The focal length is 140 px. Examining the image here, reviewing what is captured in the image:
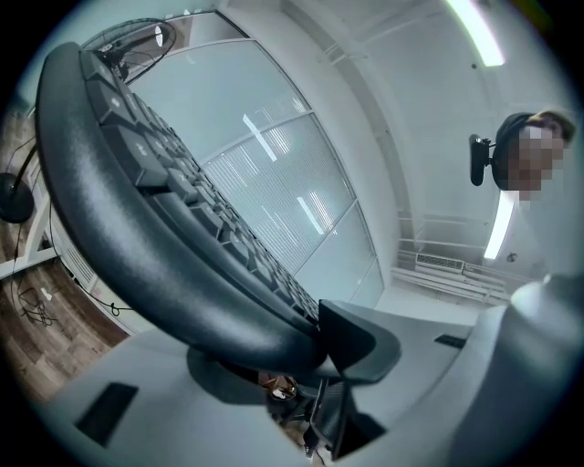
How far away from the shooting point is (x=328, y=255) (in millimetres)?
1352

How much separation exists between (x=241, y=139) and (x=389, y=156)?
2233mm

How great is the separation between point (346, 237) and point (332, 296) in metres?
0.695

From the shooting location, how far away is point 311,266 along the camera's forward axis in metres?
1.241

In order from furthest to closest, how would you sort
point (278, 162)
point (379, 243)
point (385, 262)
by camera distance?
1. point (385, 262)
2. point (379, 243)
3. point (278, 162)

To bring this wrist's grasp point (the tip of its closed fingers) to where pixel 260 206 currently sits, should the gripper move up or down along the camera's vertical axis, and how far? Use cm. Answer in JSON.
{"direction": "up", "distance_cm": 24.8}

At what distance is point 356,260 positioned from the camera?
1.659 m

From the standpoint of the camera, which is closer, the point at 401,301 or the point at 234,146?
the point at 234,146

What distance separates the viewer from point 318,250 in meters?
1.271

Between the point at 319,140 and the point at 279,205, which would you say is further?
the point at 319,140

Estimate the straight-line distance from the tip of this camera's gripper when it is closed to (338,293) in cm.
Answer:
163.5

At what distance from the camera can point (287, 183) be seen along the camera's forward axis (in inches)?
40.99

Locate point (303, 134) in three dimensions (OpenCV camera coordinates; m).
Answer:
(0.099, -0.893, 1.073)

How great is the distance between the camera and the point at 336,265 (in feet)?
4.720

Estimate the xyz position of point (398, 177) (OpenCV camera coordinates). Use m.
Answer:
(1.800, -0.971, 1.912)

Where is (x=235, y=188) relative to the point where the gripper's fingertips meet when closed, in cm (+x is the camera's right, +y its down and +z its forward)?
(-37.3, -35.3, 72.5)

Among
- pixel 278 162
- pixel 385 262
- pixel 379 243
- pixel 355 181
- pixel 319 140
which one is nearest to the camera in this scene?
pixel 278 162

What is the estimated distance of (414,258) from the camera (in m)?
2.351

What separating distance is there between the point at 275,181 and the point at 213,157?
17.66 inches

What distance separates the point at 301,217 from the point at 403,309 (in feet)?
9.326

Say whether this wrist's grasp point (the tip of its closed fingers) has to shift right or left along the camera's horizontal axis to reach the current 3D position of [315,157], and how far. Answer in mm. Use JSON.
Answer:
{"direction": "right", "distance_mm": 204}

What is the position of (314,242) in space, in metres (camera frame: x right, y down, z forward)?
(0.199, 0.071, 1.236)

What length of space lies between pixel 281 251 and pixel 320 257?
436 millimetres

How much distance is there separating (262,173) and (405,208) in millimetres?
2661

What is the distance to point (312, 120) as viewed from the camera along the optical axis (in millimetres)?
1113

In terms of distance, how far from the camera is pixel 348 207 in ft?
4.839
